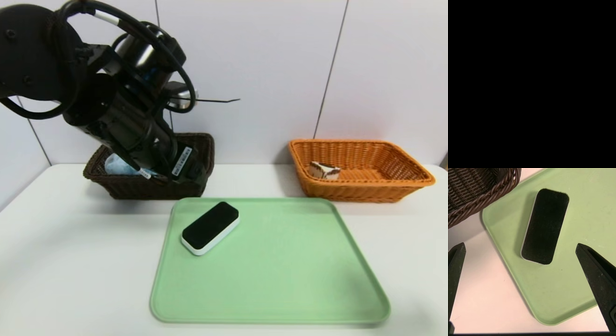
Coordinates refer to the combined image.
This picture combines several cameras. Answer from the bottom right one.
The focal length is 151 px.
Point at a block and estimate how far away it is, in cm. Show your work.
Pixel: (544, 226)
Edges: (534, 262), (554, 191)
Apparent size = sqrt((554 - 534)^2 + (262 - 191)^2) = 74 px
Actual size ≈ 12.6 cm
Depth = focal length * actual size / apparent size = 151 * 12.6 / 74 = 25.7 cm
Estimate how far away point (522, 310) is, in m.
0.300
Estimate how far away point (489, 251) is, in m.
0.301
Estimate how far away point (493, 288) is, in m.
0.303
